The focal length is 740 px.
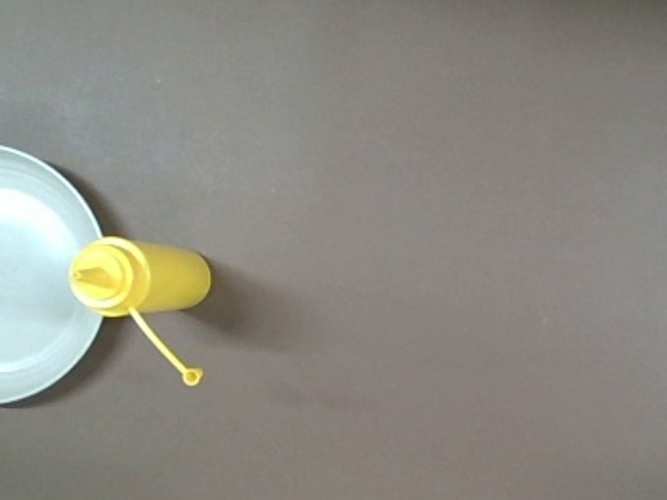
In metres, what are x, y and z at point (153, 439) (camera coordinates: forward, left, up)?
(0.598, 0.141, -0.152)

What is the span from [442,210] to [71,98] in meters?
0.30

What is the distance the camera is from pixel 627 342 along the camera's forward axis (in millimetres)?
555

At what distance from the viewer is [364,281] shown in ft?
1.91

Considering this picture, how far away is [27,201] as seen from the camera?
60.9 centimetres

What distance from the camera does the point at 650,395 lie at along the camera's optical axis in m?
0.55

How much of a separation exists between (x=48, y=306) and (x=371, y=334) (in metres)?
0.25

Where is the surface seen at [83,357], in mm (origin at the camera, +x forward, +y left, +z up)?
(609, 197, -87)

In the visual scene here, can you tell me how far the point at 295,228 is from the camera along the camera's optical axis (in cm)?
58.9

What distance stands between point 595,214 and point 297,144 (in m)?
0.24

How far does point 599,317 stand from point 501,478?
149 millimetres

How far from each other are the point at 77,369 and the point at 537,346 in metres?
0.36

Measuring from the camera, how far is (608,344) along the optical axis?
55.7 centimetres

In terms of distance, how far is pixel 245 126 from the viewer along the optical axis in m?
0.60

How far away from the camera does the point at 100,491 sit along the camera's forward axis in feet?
1.98

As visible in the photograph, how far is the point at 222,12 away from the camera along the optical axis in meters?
0.60

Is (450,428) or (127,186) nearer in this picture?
(450,428)

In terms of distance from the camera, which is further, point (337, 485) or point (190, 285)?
point (337, 485)

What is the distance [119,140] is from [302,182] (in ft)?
0.48

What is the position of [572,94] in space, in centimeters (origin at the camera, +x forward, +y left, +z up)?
(56.8, -18.6, 12.2)
